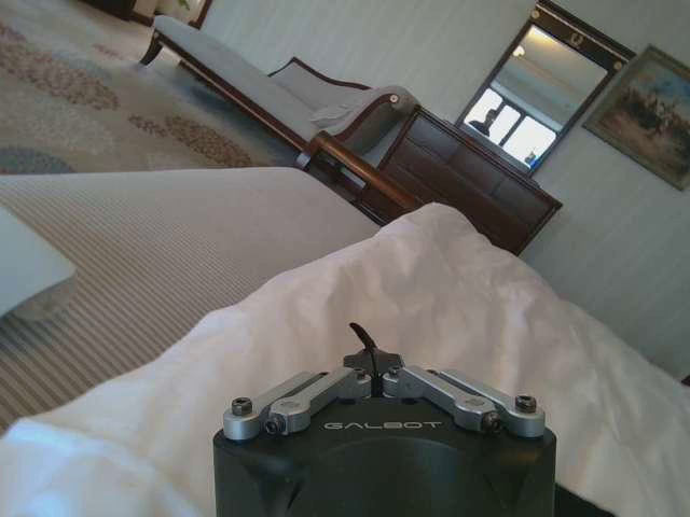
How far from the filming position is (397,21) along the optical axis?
10.689ft

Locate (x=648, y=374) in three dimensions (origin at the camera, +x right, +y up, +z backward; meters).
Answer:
(0.794, -0.291, -1.113)

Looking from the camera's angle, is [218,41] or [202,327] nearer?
[202,327]

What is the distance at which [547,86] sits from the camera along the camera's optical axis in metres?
3.01

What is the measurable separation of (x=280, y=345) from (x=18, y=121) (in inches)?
75.71

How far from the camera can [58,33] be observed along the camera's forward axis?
8.768 ft

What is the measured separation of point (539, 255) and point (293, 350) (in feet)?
11.09

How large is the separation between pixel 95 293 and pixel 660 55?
11.761ft

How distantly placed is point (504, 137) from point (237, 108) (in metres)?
2.19

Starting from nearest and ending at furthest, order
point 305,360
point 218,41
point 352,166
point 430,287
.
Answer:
point 305,360 → point 430,287 → point 352,166 → point 218,41

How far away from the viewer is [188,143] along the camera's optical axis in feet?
7.97

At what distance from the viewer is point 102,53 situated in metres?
2.86

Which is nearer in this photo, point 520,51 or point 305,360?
point 305,360

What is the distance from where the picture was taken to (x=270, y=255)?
33.80 inches

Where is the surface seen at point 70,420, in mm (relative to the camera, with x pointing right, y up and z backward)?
(-134, -76, -205)

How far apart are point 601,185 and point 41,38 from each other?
374.9 centimetres

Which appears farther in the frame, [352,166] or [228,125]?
[228,125]

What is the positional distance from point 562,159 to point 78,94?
122.28 inches

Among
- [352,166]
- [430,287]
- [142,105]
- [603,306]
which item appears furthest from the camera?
[603,306]

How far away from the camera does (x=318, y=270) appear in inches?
18.30

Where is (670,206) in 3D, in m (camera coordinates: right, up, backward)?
(2.269, 0.407, -2.967)

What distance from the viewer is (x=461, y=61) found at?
3.18m

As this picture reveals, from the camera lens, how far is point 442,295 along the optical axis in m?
0.66
